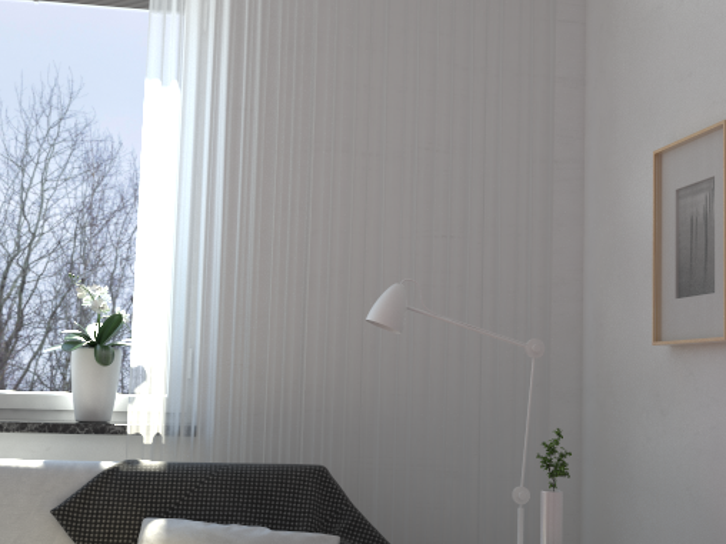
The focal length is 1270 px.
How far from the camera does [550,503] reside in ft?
9.70

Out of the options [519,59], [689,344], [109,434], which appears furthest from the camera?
[519,59]

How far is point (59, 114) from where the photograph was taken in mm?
4070

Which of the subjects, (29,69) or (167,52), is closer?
(167,52)

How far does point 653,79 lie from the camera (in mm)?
3548

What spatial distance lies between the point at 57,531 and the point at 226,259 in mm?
935

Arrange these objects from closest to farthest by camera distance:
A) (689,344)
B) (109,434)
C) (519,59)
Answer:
1. (689,344)
2. (109,434)
3. (519,59)

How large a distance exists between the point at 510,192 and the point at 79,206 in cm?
137

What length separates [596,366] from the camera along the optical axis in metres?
3.90

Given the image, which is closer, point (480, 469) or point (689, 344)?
point (689, 344)

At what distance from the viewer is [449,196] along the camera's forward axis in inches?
155

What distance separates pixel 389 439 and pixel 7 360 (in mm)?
1220

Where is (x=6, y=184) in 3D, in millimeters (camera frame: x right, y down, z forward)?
(-1129, -277, 4024)

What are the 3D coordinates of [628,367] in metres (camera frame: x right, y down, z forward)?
(0.76, 0.28, 3.65)

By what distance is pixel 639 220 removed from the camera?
11.8 ft

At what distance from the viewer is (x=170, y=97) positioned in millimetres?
3812

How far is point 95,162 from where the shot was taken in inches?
160

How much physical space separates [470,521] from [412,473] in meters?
0.23

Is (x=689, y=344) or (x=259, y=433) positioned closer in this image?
(x=689, y=344)

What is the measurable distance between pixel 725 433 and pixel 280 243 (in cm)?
144

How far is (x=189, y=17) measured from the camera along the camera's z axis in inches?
150

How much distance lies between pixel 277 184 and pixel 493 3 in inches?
35.8

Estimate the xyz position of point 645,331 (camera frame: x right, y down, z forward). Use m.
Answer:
(0.79, 0.17, 3.54)
